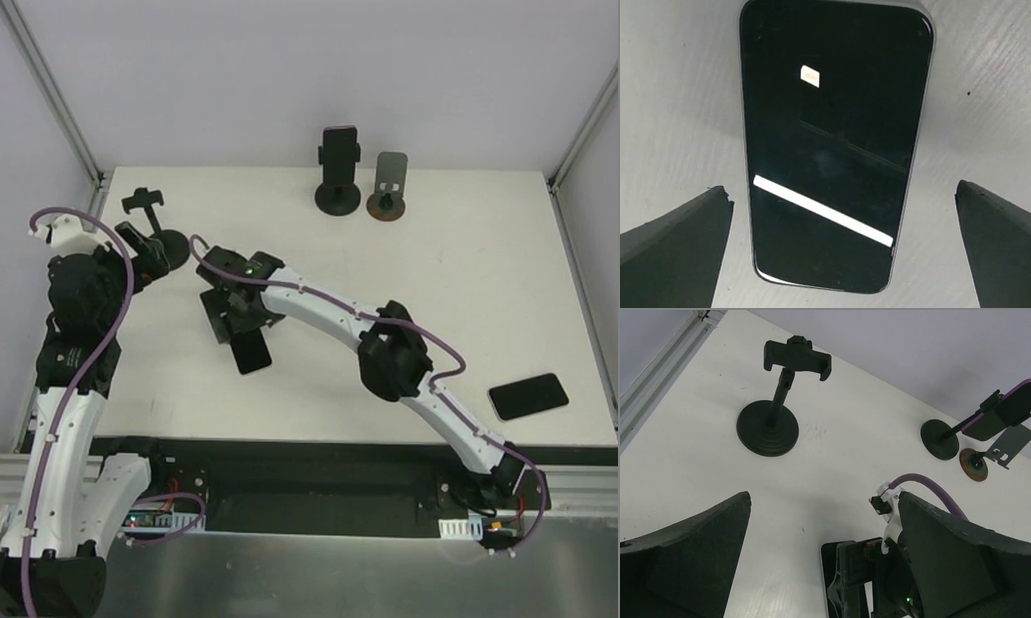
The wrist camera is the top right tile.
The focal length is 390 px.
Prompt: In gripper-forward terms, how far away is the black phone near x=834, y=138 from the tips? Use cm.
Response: 2.4

